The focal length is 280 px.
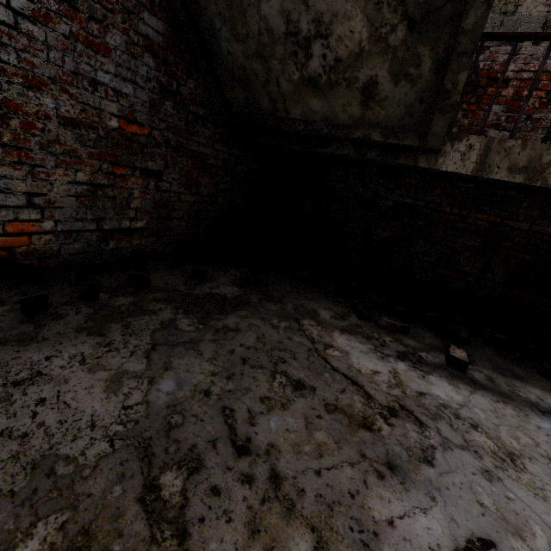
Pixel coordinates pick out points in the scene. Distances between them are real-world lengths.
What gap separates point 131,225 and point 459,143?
10.4 ft

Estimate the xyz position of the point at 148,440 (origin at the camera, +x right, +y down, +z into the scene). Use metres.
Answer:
(-0.49, 0.64, 1.07)

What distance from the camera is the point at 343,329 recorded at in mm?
2355

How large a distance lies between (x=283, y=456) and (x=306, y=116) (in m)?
2.94

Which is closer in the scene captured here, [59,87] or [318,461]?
[318,461]

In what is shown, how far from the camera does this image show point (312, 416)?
4.48 ft

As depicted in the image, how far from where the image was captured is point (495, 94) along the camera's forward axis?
239cm

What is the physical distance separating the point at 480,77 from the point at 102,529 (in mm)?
5305

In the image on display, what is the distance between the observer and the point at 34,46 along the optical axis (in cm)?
172

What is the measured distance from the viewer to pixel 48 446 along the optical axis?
0.97 meters

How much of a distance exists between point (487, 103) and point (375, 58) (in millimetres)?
2541

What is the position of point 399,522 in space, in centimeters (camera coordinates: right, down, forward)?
(45, 88, 99)

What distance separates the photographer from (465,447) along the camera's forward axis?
139 cm

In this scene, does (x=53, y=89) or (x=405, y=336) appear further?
(x=405, y=336)

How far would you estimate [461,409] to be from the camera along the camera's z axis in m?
1.67

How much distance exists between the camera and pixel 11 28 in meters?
1.61

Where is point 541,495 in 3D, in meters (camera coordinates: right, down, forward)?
(1.17, 0.97, 1.22)

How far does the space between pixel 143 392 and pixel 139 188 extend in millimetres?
2077

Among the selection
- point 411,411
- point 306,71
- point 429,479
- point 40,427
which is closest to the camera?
point 40,427

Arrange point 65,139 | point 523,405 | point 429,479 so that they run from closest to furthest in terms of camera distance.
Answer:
point 429,479 → point 523,405 → point 65,139

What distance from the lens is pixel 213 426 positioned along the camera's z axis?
3.91ft

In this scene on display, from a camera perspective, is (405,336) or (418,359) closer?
(418,359)

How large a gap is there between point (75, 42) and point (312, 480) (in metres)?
2.94
